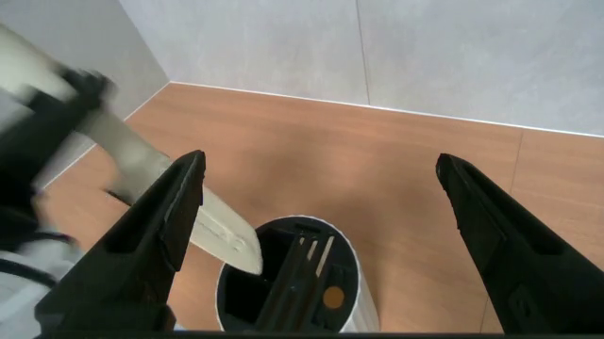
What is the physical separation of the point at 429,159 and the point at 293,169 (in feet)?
0.947

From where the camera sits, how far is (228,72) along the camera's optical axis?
3.177 ft

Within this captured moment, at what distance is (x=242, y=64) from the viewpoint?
0.904 metres

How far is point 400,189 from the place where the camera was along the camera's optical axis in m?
0.585

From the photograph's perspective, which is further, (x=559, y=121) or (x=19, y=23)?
(x=19, y=23)

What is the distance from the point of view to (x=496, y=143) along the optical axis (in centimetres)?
59.7

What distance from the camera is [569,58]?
1.597 ft

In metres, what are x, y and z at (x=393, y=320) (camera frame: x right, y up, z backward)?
(0.134, -0.218, -0.437)

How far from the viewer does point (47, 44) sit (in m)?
0.854

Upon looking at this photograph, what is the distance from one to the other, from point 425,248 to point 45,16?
1.104 meters

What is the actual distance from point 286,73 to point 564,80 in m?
0.594

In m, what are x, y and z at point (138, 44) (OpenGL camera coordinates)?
(-0.546, 0.422, -1.042)

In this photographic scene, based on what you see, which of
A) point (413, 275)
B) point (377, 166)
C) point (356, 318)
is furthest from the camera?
point (377, 166)

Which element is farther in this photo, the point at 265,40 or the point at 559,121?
the point at 265,40

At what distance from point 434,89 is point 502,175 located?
22.2 cm

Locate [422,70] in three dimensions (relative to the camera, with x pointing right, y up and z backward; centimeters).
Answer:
(25.4, 20.4, -63.3)

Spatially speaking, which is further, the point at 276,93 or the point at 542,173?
the point at 276,93

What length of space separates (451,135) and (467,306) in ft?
1.156

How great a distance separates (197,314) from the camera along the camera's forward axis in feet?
1.697

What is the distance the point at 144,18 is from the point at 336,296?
1055 millimetres

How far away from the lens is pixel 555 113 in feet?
1.836

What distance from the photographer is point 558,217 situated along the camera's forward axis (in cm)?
47.5

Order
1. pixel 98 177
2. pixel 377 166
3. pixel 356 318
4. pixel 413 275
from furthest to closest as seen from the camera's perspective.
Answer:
pixel 98 177 → pixel 377 166 → pixel 413 275 → pixel 356 318
